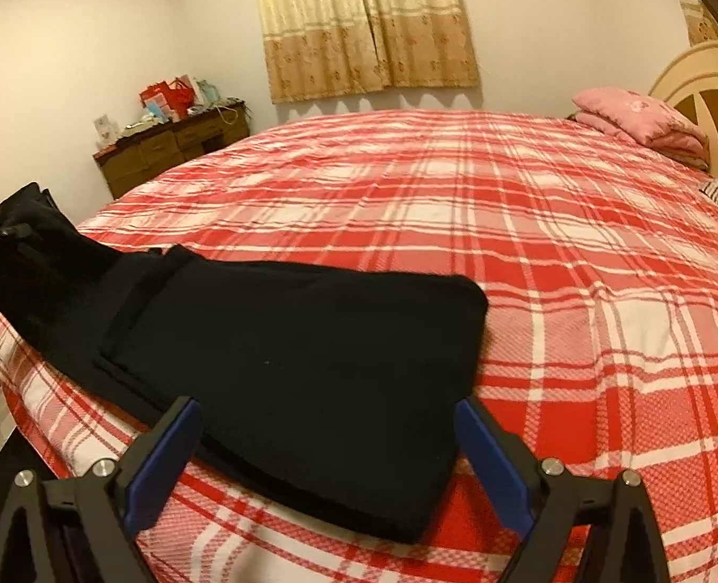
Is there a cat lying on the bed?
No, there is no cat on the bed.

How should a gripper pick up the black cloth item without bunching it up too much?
Pinch one edge and lift slowly

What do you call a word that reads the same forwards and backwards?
A palindrome

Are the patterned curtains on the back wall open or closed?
Closed

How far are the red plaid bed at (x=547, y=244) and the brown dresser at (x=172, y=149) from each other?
About 2237 millimetres

